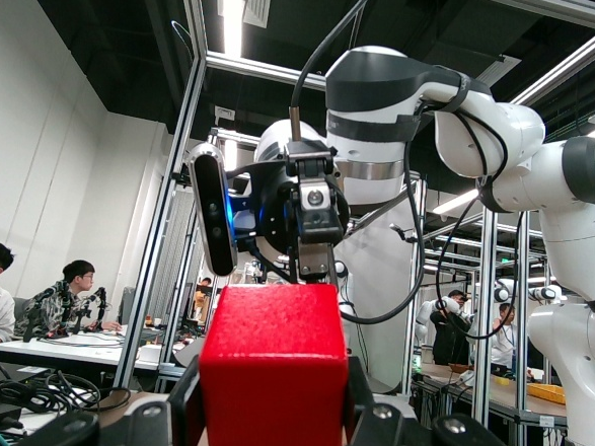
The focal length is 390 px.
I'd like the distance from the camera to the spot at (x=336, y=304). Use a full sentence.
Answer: The spot at (x=336, y=304) has a depth from the camera of 0.151 meters.
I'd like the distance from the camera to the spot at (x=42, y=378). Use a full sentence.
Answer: The spot at (x=42, y=378) has a depth from the camera of 0.990 meters.
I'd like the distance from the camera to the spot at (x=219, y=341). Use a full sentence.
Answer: The spot at (x=219, y=341) has a depth from the camera of 0.130 meters.
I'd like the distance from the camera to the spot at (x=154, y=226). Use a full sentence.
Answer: The spot at (x=154, y=226) has a depth from the camera of 1.229 meters.
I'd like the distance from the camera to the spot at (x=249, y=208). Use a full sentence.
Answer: The spot at (x=249, y=208) has a depth from the camera of 0.333 meters.
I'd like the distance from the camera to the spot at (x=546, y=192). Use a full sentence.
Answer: The spot at (x=546, y=192) has a depth from the camera of 0.574 meters.
